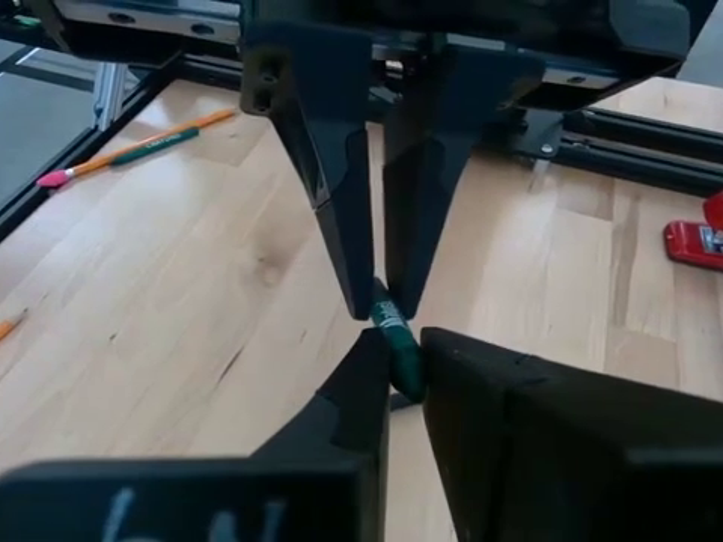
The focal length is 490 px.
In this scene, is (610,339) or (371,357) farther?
(610,339)

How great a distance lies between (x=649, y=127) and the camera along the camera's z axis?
46.3 cm

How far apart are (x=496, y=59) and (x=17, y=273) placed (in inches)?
15.56

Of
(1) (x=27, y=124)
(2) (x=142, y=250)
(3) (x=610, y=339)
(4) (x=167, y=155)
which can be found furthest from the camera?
(1) (x=27, y=124)

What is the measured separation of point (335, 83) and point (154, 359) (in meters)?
0.271

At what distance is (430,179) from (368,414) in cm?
8.7

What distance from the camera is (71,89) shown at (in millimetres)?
1853

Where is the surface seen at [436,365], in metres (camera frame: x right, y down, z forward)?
(0.014, 0.018, 0.093)

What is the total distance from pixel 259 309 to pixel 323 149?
9.62 inches

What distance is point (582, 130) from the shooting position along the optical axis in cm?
47.2

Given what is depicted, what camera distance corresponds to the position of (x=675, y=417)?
50mm

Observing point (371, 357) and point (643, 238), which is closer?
point (371, 357)

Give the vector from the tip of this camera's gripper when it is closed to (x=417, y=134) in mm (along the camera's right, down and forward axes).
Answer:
(6, -58, 36)

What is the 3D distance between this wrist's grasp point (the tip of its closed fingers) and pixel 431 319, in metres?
0.247

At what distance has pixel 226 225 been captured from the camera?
40.7cm

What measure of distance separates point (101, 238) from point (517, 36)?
36.4 centimetres

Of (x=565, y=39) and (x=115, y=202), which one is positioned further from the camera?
(x=115, y=202)

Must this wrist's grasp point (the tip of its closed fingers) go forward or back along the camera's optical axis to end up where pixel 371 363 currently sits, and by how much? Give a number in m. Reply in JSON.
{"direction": "back", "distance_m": 0.024}

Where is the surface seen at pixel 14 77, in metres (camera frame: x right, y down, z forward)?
(-1.368, -0.763, 1.903)

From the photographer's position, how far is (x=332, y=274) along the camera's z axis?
0.376 meters

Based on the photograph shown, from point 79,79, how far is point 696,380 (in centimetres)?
221.9

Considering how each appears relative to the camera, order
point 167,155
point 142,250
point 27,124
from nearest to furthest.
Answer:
point 142,250 → point 167,155 → point 27,124

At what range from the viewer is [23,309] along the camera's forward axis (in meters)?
0.356

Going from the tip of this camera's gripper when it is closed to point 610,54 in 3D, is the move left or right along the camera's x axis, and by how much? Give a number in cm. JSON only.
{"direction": "right", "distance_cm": 6.5}

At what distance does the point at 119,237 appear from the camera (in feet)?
1.308

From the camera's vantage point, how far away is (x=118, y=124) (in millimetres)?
484

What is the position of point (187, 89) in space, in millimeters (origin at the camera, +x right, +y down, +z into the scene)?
(-189, -197, 527)
